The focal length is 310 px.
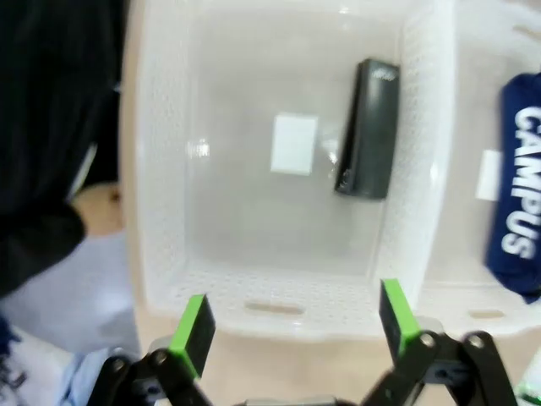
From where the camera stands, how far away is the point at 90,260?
1.370 metres

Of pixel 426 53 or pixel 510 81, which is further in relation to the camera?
pixel 510 81

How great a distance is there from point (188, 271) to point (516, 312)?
35.0cm

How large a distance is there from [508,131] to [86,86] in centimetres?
43.7

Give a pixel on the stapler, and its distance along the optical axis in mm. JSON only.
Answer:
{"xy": [368, 128], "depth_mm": 210}

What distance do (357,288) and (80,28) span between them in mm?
393

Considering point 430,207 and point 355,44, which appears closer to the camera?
point 430,207

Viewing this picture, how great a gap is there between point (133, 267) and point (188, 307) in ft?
0.724

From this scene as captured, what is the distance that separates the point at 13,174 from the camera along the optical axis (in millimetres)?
219

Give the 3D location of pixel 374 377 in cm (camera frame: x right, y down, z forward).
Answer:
(13.1, 21.5, 33.2)

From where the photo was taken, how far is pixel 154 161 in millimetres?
219

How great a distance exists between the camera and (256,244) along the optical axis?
29.4 cm

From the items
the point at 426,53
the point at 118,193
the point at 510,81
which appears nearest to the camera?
the point at 426,53

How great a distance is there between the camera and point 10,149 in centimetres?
20.3

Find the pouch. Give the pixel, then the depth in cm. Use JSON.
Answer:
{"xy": [516, 212], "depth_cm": 24.0}

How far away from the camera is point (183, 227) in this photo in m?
0.285

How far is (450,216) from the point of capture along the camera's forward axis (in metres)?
0.271

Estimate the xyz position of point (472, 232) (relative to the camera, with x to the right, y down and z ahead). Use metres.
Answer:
(0.210, 0.026, 0.273)

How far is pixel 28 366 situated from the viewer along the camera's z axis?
1674mm
